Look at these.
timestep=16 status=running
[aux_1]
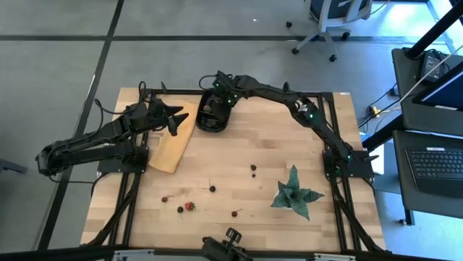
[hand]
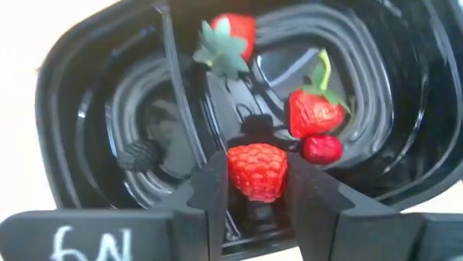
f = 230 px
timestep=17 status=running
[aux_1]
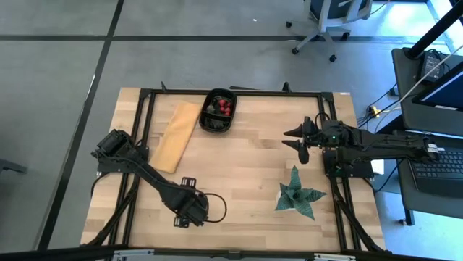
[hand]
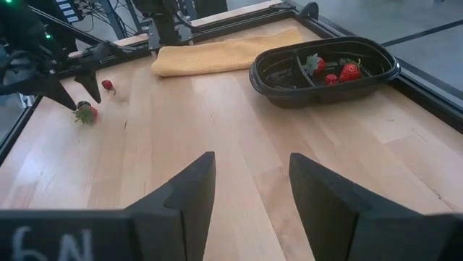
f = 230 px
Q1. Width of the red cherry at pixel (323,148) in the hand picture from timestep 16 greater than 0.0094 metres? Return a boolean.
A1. true

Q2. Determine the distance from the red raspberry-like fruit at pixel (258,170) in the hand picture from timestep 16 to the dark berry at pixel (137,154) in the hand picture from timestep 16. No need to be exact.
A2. Just about 0.09 metres.

